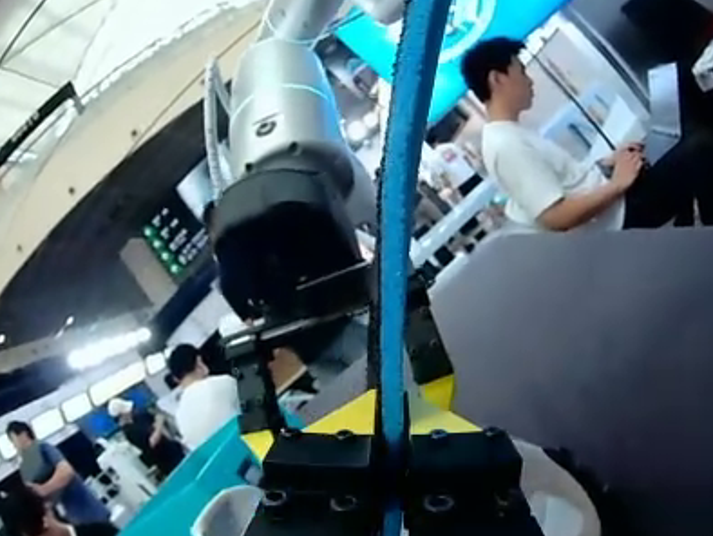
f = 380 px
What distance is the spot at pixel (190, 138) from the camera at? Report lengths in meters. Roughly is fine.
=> ~5.89 meters.
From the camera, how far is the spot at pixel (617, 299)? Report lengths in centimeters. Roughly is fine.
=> ~32 centimeters.
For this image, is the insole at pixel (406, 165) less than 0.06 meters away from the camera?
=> No.
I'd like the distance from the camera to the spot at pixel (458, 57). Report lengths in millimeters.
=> ~1351 millimeters.
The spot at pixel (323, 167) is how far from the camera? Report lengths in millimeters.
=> ~264 millimeters.
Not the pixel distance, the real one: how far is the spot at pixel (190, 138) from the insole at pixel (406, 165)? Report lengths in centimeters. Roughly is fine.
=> ~685 centimeters.
